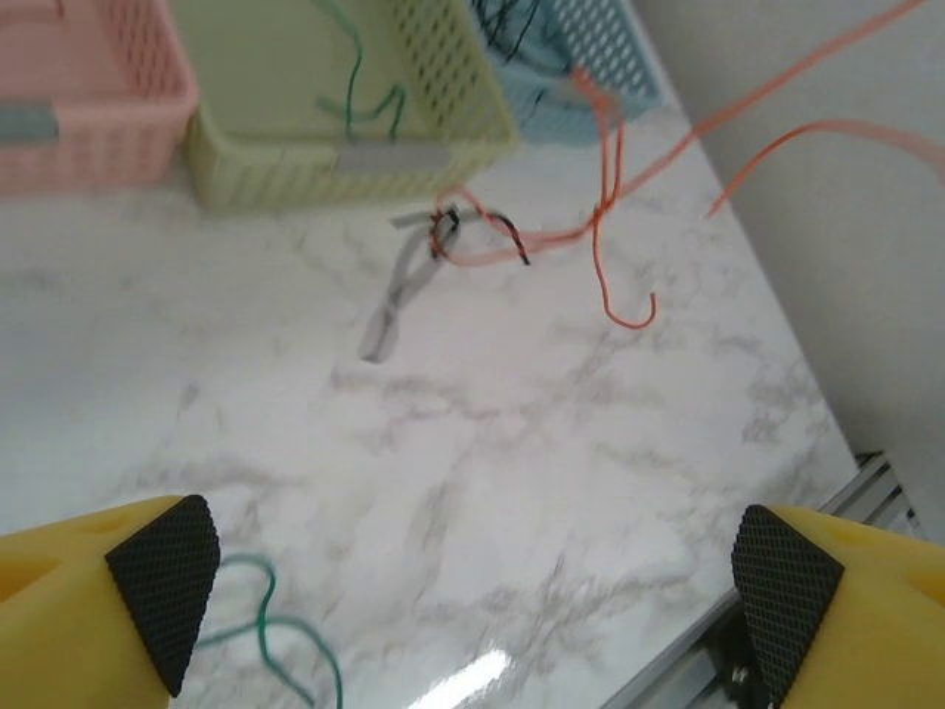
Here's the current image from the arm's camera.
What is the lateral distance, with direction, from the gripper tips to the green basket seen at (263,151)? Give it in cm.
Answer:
left: 11.1 centimetres
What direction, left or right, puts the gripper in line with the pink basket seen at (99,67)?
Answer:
left
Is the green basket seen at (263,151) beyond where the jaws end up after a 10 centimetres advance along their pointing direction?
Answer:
yes
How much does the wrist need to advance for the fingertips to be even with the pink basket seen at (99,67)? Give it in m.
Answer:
0.311 metres
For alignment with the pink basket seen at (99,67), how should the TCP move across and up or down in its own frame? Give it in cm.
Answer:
left: 23.1 centimetres / up: 5.6 centimetres
